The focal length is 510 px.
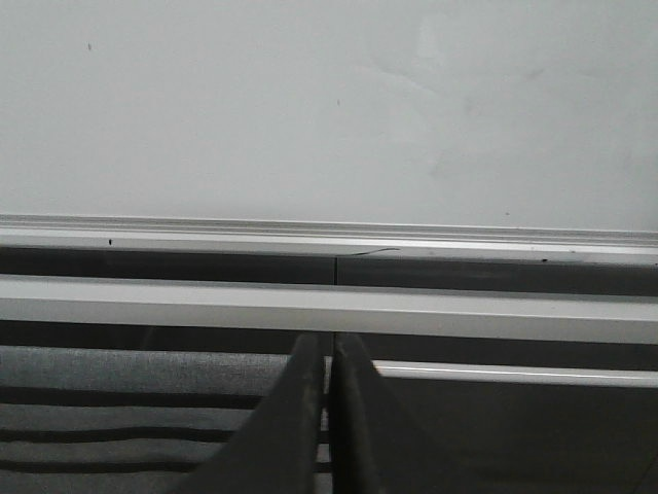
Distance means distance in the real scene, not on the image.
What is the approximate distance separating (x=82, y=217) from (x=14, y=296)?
7.4 centimetres

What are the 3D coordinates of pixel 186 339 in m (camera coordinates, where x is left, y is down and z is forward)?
(0.089, 0.070, 0.316)

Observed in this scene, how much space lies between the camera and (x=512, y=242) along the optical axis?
0.851 feet

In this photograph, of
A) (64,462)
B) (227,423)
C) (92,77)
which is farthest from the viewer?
(64,462)

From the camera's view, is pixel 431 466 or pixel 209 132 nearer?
pixel 431 466

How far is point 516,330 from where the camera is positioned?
293mm

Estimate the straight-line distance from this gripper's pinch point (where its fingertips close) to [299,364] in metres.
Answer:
0.02

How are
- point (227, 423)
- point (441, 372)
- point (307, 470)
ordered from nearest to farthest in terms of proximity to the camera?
point (307, 470)
point (441, 372)
point (227, 423)

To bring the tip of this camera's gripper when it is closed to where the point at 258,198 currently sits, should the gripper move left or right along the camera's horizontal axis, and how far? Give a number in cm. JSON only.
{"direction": "left", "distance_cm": 3.5}

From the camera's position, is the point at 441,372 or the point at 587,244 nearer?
the point at 587,244

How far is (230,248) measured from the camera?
0.27 m

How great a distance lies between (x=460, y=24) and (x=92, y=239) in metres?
0.20

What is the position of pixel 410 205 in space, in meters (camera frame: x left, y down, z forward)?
(-0.040, -0.010, 0.249)

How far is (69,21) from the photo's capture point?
0.20m

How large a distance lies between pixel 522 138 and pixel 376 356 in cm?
16.7

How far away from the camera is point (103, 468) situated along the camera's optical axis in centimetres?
39.6

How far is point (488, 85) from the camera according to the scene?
0.21 meters

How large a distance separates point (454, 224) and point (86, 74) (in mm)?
182

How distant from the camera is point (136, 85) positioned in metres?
0.22

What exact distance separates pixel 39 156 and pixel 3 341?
0.15m

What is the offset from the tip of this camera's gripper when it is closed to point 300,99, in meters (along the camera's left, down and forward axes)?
(0.012, -0.088, 0.103)

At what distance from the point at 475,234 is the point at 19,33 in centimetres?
22.2

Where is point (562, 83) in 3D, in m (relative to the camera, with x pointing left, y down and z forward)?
(-0.096, -0.059, 0.211)

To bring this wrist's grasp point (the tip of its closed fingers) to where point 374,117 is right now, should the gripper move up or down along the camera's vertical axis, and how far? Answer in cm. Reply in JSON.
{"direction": "up", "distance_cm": 8.1}

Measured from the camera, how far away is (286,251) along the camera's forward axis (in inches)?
10.43

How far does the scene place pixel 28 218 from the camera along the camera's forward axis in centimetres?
26.2

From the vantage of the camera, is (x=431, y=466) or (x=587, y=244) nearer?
(x=431, y=466)
